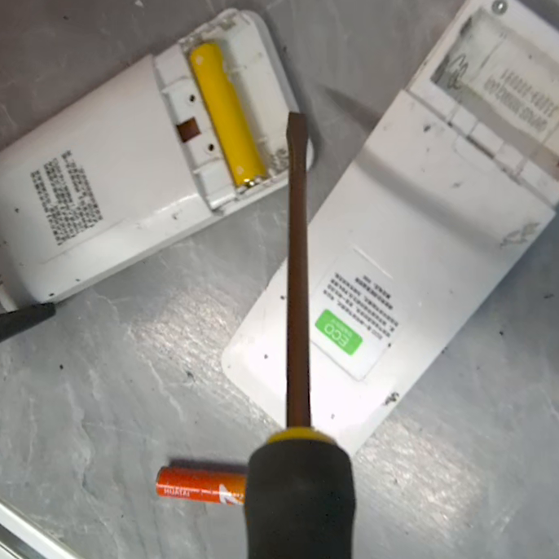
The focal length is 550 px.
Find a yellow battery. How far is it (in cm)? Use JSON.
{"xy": [239, 150], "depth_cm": 17.4}
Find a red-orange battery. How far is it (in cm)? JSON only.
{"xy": [180, 482], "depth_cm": 20.6}
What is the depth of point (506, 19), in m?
0.15
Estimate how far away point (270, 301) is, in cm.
17.7
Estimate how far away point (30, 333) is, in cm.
22.4
